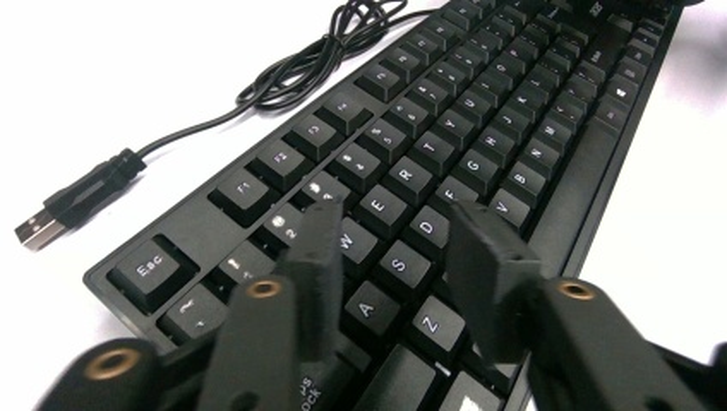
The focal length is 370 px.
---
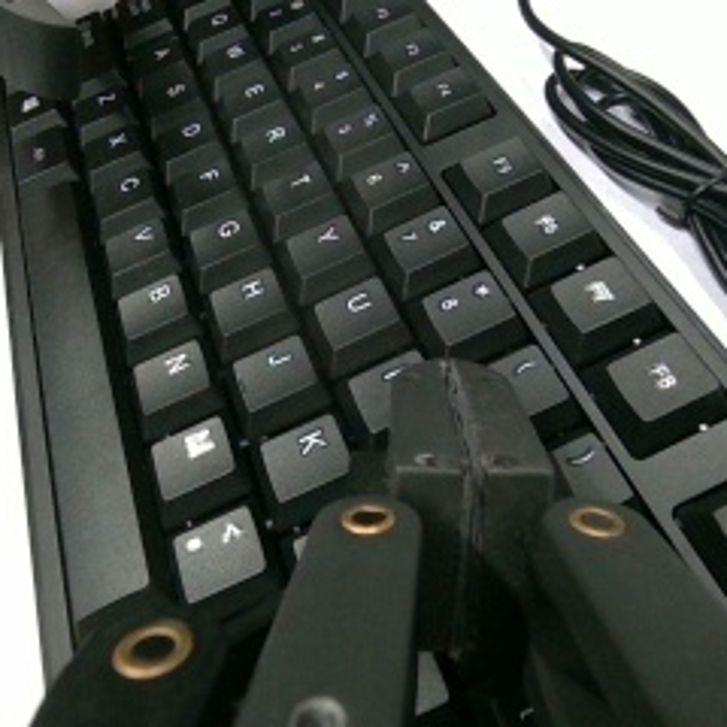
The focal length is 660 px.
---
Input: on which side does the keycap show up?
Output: right
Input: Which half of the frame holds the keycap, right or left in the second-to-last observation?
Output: left
